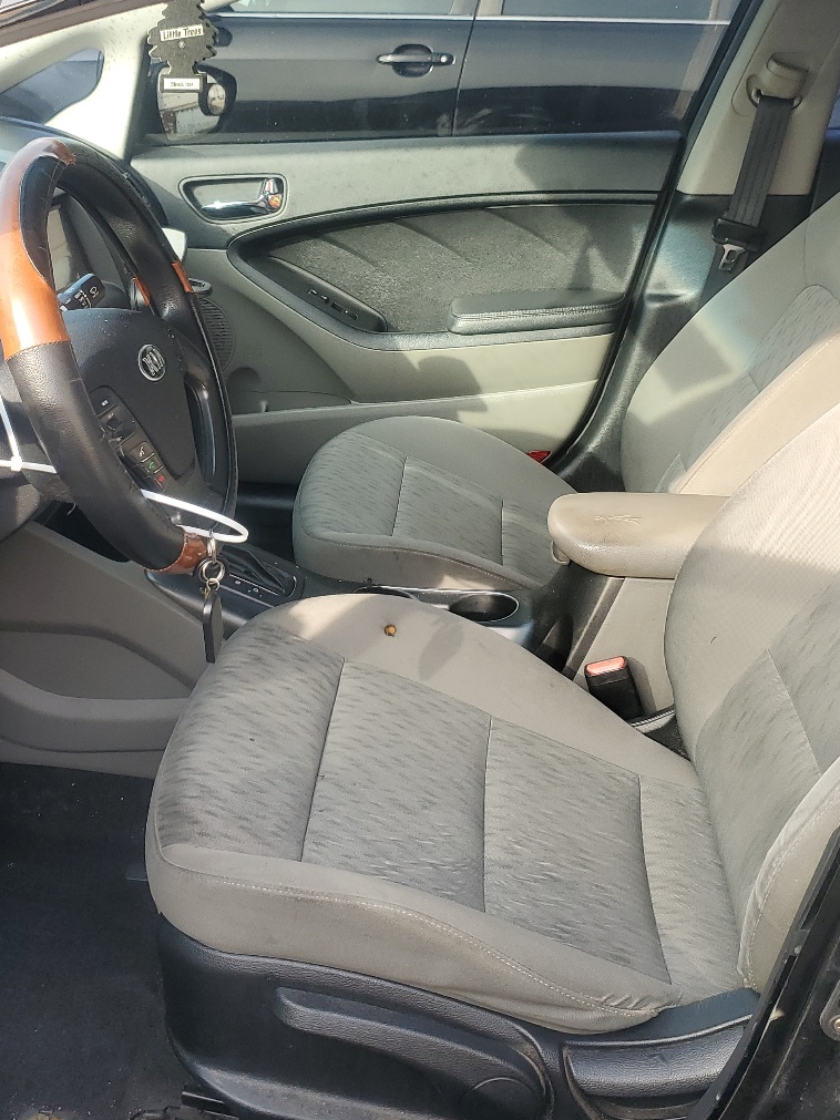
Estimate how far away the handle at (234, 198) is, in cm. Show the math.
Endpoints: (185, 195), (284, 189)
Real size ≈ 15.8 cm
Apparent size = √((284 - 185)² + (195 - 189)²) = 99 px
Focal length ≈ 1330 px
Depth = focal length · real size / apparent size = 1330 · 15.8 / 99 = 212.3 cm
